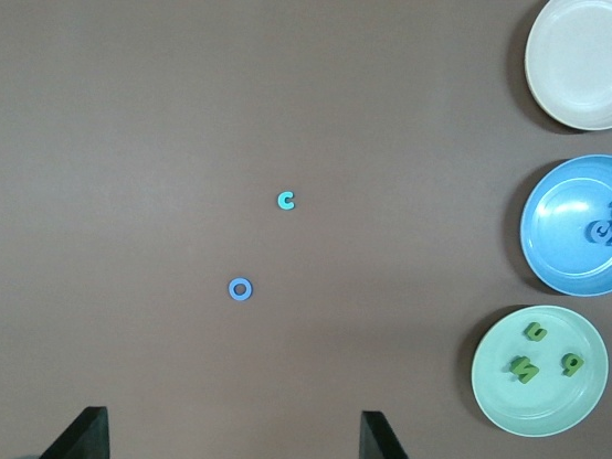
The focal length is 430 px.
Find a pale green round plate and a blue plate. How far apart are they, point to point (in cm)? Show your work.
Pale green round plate: at (544, 405), depth: about 64.3 cm
Blue plate: at (566, 220), depth: about 61.4 cm
Offset across the image: about 27.8 cm
Depth offset = 64.3 - 61.4 = 2.9 cm
Distance = sqrt(offset across the image^2 + depth offset^2) = sqrt(27.8^2 + 2.9^2) = 28.0 cm
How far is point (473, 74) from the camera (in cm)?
59.6
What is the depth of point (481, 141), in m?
0.606
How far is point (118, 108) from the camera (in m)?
0.598
